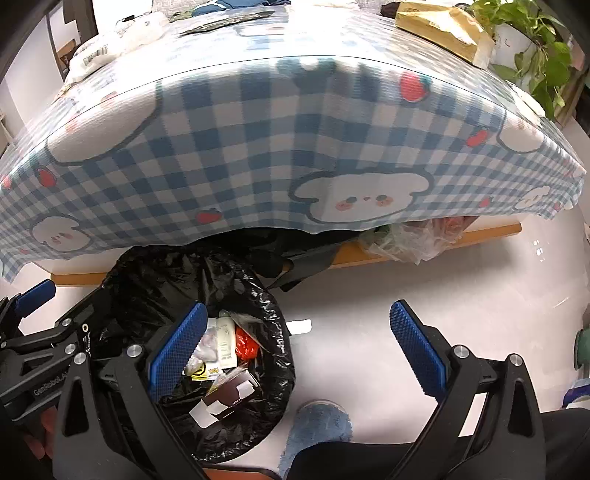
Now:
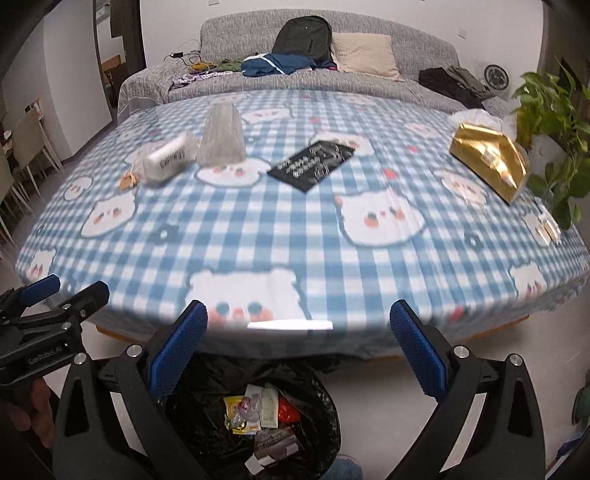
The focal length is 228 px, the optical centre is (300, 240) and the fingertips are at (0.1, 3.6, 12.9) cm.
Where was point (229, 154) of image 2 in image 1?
[148, 38]
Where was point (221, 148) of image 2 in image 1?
[140, 33]
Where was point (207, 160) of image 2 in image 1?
[129, 47]
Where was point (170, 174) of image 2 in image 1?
[94, 68]
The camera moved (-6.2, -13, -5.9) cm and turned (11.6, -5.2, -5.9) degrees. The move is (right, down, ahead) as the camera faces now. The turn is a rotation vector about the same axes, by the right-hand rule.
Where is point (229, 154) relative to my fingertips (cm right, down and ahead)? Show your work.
In image 1: (148, 38)
Lens distortion: too large to triangulate
Depth by eye ~ 27.0 cm
Right of the camera ~ -9.3 cm
Down from the camera ~ -11.1 cm
From the fingertips = (right, down, depth) - fingertips = (-9.3, -11.1, 27.0) - (0.1, 3.6, 12.9) = (-9.4, -14.7, 14.1) cm
If I closed now, would that point be between the fingertips? no
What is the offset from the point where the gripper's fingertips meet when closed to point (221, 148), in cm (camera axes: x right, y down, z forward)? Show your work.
In image 1: (140, 33)
Lens distortion: too large to triangulate
Depth by eye ~ 26.0 cm
Right of the camera ~ -10.1 cm
Down from the camera ~ -11.6 cm
From the fingertips = (right, down, depth) - fingertips = (-10.1, -11.6, 26.0) - (0.1, 3.6, 12.9) = (-10.2, -15.2, 13.1) cm
If I closed now, would that point be between the fingertips? no
